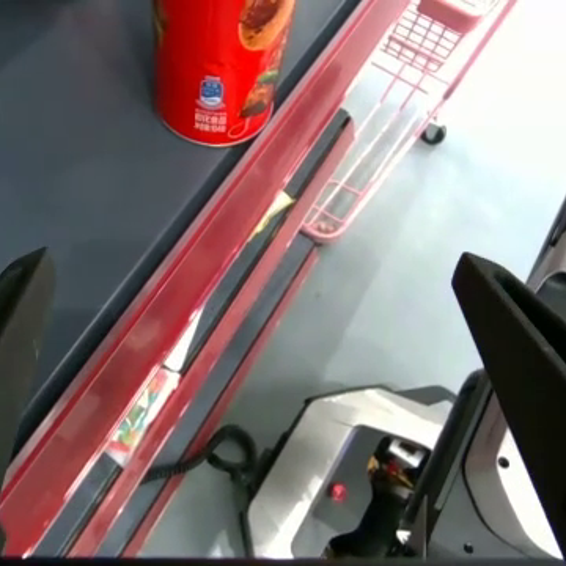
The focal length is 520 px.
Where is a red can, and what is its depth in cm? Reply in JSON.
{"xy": [222, 36], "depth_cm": 22.0}
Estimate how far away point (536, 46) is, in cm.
171.9
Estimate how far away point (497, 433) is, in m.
0.356
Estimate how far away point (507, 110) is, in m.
1.588
